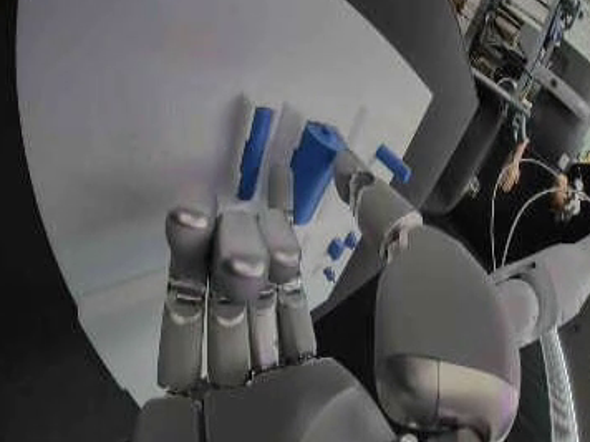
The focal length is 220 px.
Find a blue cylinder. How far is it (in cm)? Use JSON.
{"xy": [314, 159], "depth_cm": 13.8}
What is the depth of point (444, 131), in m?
0.413
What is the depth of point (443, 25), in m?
0.193
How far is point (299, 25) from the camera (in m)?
0.107
